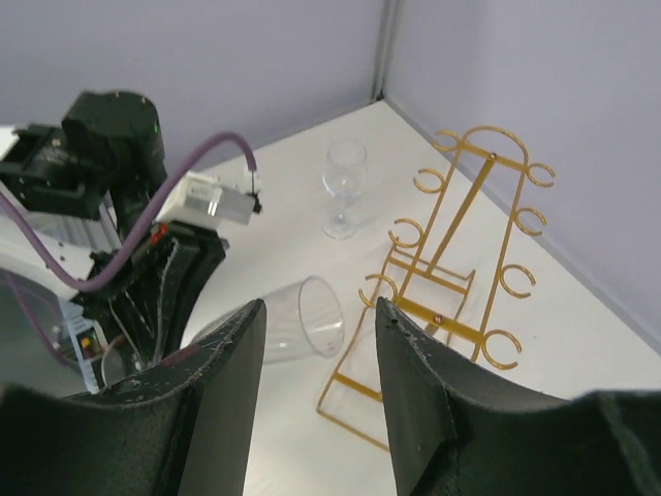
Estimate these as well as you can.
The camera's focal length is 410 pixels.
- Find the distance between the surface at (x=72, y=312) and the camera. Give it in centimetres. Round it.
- 68 centimetres.
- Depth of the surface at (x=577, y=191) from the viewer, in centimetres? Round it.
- 74 centimetres.
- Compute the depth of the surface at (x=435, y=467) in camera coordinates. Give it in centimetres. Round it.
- 7 centimetres.
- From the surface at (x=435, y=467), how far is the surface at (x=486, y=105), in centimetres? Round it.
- 88 centimetres.
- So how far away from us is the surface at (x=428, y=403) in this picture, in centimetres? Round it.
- 7 centimetres.
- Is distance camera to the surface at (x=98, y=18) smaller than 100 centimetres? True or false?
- True.
